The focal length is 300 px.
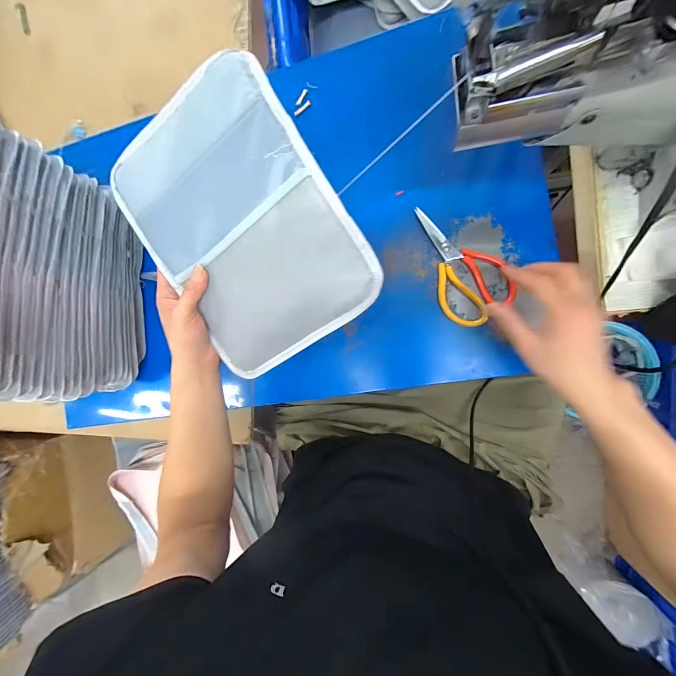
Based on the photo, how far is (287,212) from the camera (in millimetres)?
328

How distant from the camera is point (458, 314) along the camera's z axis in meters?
0.453

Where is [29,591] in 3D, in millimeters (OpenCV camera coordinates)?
(-719, 590, 687)

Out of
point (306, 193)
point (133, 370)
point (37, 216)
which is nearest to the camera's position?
point (306, 193)

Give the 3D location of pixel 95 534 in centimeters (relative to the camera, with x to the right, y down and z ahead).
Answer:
(-68.2, 55.4, 83.1)

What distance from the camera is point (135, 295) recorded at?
530mm

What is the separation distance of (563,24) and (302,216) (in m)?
0.246

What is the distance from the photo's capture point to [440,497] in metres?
0.333

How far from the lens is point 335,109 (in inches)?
18.87

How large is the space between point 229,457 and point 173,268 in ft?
0.850

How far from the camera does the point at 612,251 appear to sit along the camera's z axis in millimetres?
356

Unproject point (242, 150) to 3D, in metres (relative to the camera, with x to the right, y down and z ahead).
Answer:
(-0.106, -0.207, 0.326)

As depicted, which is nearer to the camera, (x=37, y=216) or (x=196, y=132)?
(x=196, y=132)

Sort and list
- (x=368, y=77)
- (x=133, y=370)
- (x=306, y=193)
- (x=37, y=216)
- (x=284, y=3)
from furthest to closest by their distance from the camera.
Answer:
(x=284, y=3)
(x=133, y=370)
(x=368, y=77)
(x=37, y=216)
(x=306, y=193)

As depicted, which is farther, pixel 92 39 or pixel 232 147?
pixel 92 39

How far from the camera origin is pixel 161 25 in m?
0.583

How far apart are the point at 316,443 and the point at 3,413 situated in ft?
2.506

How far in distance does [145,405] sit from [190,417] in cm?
42.2

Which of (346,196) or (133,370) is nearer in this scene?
(346,196)

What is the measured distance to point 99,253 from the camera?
449mm

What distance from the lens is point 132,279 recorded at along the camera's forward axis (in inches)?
20.30

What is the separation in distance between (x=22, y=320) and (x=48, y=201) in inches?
6.08

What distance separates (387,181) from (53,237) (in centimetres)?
46.5
